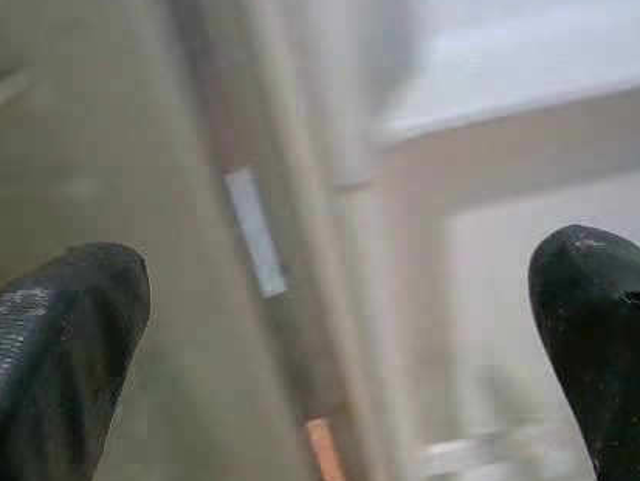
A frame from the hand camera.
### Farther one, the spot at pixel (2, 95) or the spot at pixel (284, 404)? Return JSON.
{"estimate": "spot at pixel (284, 404)"}

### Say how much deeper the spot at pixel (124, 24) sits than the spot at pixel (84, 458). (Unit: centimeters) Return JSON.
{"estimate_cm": 22.7}

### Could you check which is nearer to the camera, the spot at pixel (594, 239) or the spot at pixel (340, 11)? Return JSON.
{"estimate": "spot at pixel (594, 239)"}

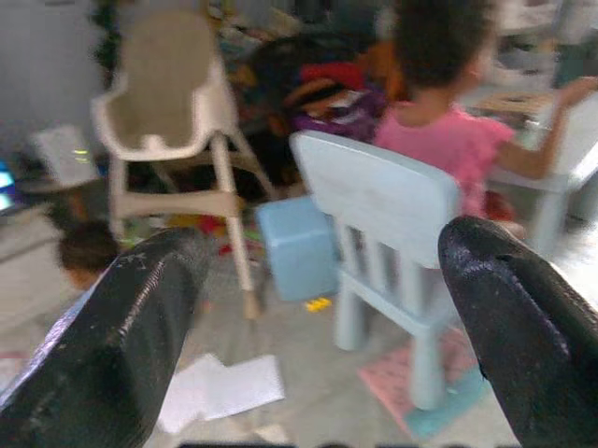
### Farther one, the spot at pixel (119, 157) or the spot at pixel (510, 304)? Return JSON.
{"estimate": "spot at pixel (119, 157)"}

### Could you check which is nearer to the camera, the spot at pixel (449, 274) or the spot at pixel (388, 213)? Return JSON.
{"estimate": "spot at pixel (449, 274)"}

